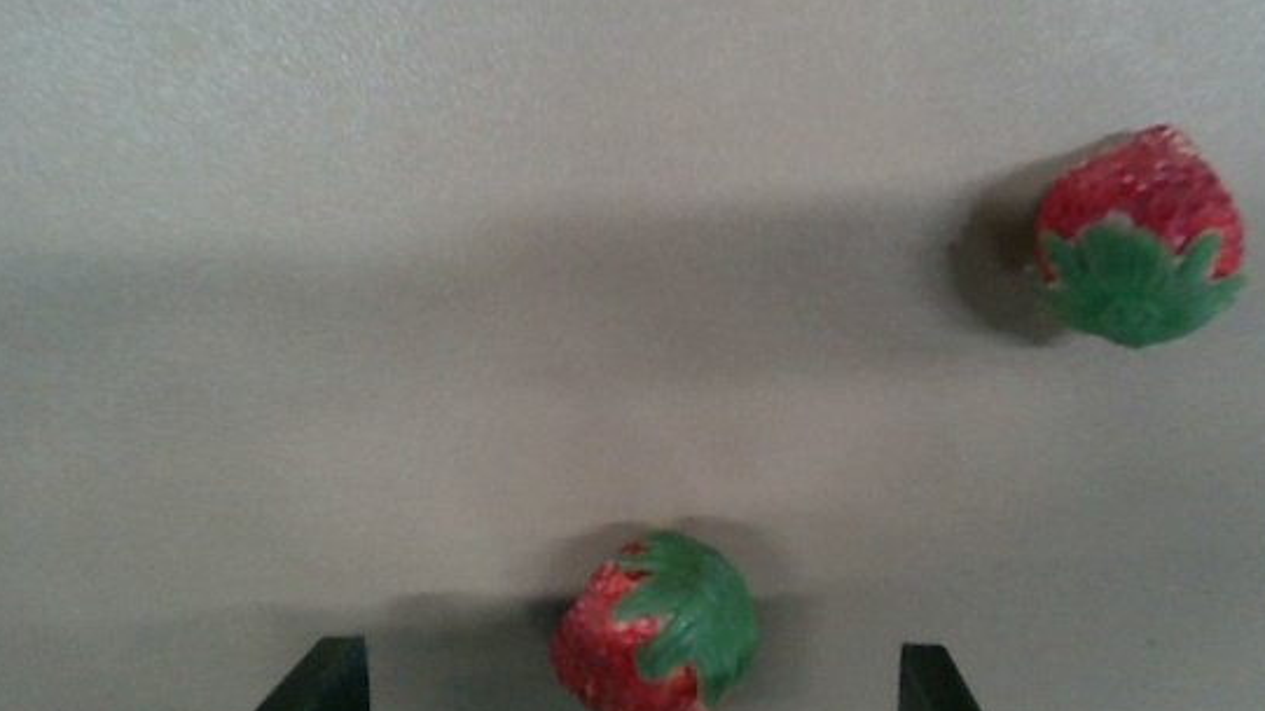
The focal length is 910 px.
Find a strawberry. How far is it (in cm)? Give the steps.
Location: (658, 634)
Opposite edges: (591, 708), (729, 561)
Size in pixels = √((729 - 591)² + (708 - 561)²) = 202 px
True size ≈ 3.3 cm
Depth = focal length × true size / size in pixels = 910 × 3.3 / 202 = 14.9 cm
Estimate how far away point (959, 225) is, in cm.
15.6
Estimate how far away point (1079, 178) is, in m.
0.143
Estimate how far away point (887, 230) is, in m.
0.155
